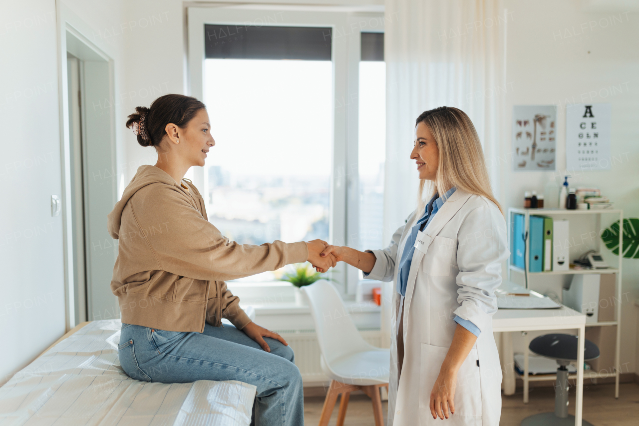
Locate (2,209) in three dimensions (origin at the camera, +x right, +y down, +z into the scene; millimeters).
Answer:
(-956, -11, 1306)

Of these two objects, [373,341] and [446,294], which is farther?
[373,341]

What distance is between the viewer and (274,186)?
294cm

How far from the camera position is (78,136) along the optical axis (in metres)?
2.33

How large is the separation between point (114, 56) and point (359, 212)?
1722mm

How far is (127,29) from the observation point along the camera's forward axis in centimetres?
263

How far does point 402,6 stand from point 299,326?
2.10 m

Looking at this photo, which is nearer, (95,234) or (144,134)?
(144,134)

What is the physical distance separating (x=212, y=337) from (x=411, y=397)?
2.25 feet

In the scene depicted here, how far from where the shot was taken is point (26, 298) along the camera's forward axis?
145cm

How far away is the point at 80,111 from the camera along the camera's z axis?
2.33 meters

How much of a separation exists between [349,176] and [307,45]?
3.02 feet

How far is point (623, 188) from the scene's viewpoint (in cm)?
299

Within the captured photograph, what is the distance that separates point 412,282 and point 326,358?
2.65 feet

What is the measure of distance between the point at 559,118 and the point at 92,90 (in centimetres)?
290

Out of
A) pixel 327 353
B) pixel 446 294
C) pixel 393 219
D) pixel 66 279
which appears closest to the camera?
pixel 446 294

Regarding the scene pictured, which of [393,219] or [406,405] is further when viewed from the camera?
[393,219]

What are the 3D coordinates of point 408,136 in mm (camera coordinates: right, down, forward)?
(556, -480, 2721)

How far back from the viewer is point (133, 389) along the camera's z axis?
4.13 ft

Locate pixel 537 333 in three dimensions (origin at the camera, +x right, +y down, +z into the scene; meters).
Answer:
(1.52, 0.83, 3.01)

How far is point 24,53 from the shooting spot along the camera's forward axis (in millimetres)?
1438

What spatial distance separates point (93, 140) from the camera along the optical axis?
2344mm

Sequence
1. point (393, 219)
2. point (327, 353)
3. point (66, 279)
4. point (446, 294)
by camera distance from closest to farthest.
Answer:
point (446, 294)
point (66, 279)
point (327, 353)
point (393, 219)
